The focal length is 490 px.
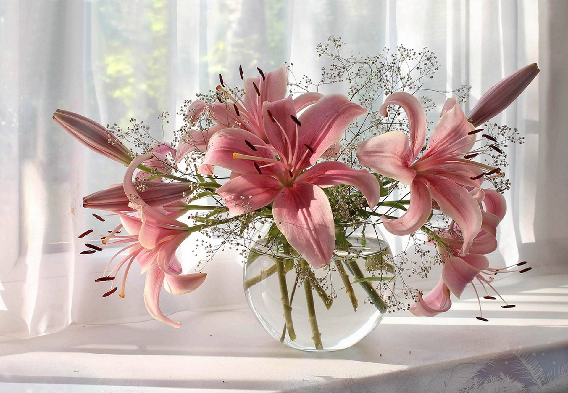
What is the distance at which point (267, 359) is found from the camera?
918 mm

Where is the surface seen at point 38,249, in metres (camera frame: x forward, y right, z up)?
(1.00, -0.50, -0.11)

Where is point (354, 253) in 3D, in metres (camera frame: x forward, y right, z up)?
(0.78, 0.11, -0.09)

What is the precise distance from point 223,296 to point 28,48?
27.4 inches

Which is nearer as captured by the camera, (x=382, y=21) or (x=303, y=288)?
(x=303, y=288)

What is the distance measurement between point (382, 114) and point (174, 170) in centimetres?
33

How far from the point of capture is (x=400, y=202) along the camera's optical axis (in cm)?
75

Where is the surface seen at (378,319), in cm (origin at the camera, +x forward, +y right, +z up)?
(86, 17, -22)

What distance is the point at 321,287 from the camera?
79 centimetres

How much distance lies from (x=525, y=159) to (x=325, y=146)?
106 cm

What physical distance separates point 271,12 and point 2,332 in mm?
924

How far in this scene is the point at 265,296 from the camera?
0.84 metres

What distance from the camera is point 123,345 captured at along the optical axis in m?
1.01

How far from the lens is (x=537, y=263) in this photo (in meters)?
1.48

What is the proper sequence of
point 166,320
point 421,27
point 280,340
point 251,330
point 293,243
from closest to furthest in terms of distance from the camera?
point 293,243
point 166,320
point 280,340
point 251,330
point 421,27

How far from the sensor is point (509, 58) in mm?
1377

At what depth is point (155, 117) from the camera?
1103 mm

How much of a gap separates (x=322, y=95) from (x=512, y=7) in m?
0.96

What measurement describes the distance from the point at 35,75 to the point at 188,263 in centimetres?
52

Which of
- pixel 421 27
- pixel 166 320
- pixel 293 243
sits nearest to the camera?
pixel 293 243

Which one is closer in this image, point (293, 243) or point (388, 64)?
point (293, 243)

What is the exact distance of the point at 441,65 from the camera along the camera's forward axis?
134 centimetres

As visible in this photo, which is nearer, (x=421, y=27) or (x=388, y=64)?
(x=388, y=64)
